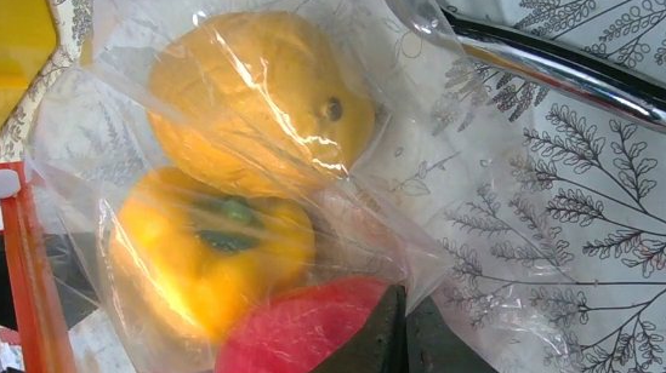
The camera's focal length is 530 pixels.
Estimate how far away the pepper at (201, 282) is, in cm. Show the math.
True span ≈ 5.2 cm
Edge pixels: (186, 338), (227, 194)
Span in pixels = sqrt((227 - 186)^2 + (338 - 194)^2) = 150 px
Depth = focal length * true span / span in pixels = 530 * 5.2 / 150 = 18.4 cm
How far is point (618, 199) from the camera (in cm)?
14.7
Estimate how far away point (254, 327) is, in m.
0.16
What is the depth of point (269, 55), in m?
0.15
